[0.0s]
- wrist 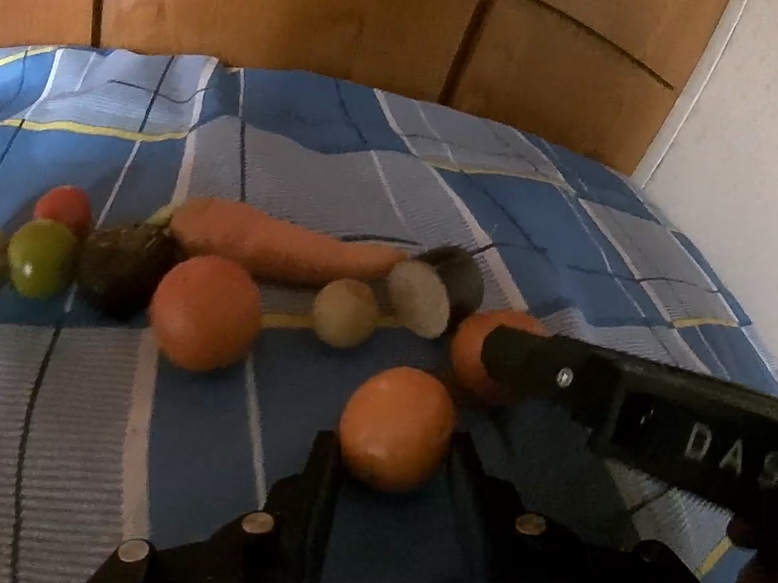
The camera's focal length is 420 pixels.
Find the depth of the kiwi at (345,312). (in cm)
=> About 15.1 cm
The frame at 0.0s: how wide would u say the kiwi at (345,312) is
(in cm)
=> About 2.6 cm
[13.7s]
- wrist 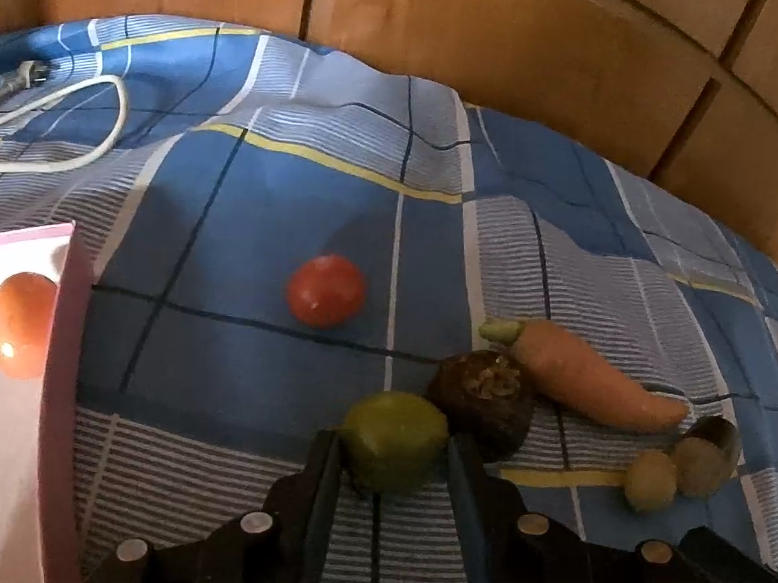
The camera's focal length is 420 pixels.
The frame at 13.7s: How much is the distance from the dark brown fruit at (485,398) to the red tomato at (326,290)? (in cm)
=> About 6.9 cm
